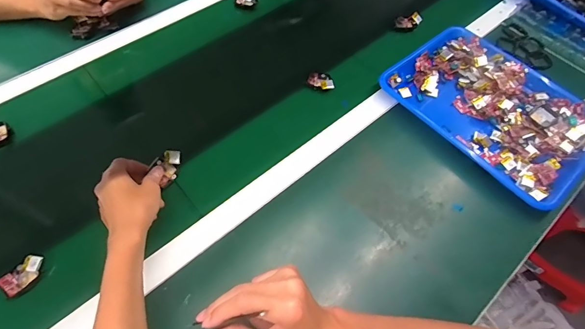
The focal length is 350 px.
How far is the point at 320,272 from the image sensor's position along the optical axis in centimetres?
46.1

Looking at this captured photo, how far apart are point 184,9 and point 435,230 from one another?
667mm

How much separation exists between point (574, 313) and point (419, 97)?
0.989 meters

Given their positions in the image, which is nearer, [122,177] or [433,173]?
[122,177]

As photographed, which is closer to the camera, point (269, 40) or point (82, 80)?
point (82, 80)

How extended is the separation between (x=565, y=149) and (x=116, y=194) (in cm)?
66.4

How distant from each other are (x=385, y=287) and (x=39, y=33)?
783 mm

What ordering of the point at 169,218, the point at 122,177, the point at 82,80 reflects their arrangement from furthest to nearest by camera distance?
the point at 82,80
the point at 169,218
the point at 122,177

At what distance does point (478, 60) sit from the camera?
0.642 meters

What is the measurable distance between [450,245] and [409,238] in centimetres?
5.8

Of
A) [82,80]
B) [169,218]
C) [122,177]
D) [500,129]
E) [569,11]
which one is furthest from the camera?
[569,11]

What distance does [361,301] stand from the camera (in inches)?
17.55

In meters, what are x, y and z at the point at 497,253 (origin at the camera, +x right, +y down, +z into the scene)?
(0.280, 0.122, 0.476)

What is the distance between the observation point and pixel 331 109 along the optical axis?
2.035ft

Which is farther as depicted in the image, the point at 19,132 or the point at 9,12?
the point at 9,12

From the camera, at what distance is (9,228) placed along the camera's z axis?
70.3cm

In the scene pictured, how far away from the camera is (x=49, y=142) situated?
827mm

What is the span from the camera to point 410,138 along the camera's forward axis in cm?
57.9

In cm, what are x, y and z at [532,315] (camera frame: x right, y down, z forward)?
(61.7, 38.7, 89.6)

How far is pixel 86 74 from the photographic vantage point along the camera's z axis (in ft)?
2.090

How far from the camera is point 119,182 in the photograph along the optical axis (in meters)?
0.429

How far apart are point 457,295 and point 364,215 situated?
154mm

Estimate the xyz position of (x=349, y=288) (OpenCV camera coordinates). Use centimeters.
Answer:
(7.4, 16.2, 45.5)
